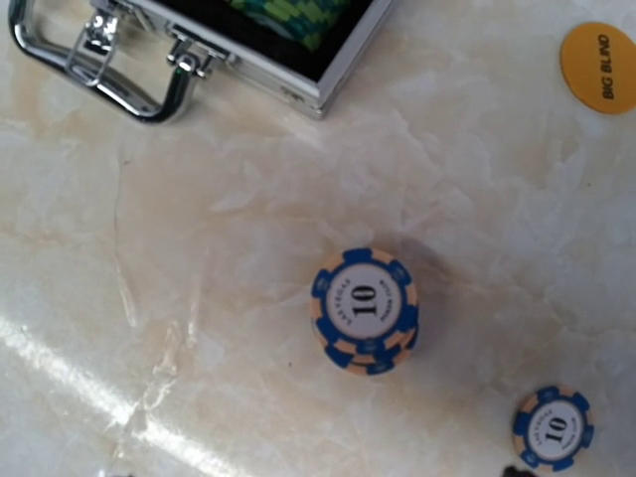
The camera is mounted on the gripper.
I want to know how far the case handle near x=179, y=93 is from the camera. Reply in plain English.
That's 19.9 cm.
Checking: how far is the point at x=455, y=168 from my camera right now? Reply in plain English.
Somewhere near 22.0 cm.
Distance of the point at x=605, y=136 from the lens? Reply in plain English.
Estimated at 22.3 cm.
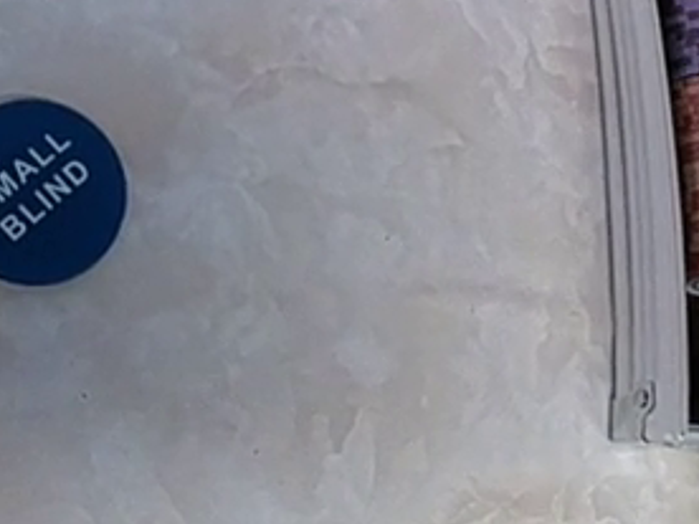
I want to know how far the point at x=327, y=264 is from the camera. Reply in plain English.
That's 25.1 cm.
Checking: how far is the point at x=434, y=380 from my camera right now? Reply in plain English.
Somewhere near 25.8 cm.
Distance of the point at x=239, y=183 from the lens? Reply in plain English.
Estimated at 24.5 cm.
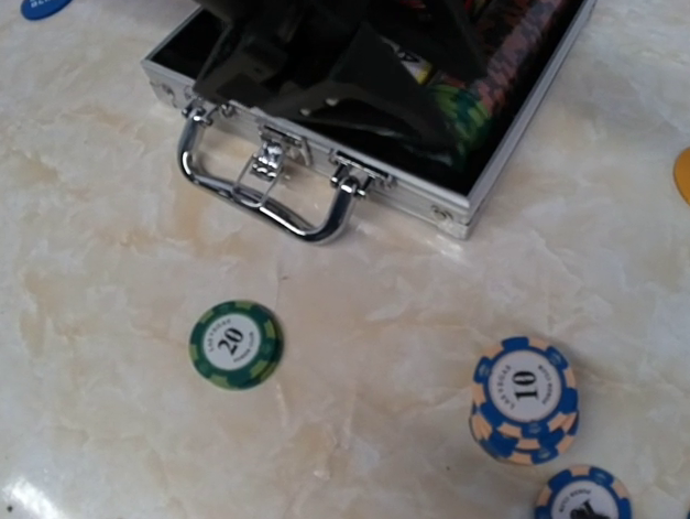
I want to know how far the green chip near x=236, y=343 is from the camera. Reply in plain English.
That's 24.6 cm.
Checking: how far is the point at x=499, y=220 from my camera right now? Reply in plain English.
Somewhere near 27.1 cm.
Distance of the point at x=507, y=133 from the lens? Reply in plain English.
Estimated at 25.5 cm.
